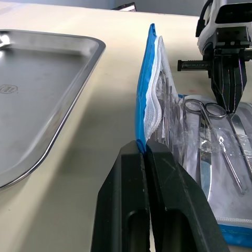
Which one is farther, camera-wise: the empty tray @ <16, 100> or the spot at pixel <118, 74>?
=> spot at pixel <118, 74>
What's the camera depth reading for the spot at pixel <12, 90> (millimetres)? A rough figure will do. Number only.
=> 242
whats closer to the camera the spot at pixel <132, 175> or the spot at pixel <42, 125>
=> spot at pixel <132, 175>
How much distance lies between the empty tray @ <16, 100> and the spot at pixel <6, 102>, point to point (millimetres)? A rough figure will do. Number only.
=> 11
What's the camera's distance to the spot at pixel <51, 100> (millimetres)? A rough figure will do. Number only.
=> 231
Estimate the distance from the camera to the spot at pixel <6, 102>. I need it in millimetres. A rough figure will do. Number only.
=> 222
Depth of the spot at pixel <246, 40> from the viewer (millimetres)? A rough figure will do. Number only.
=> 228
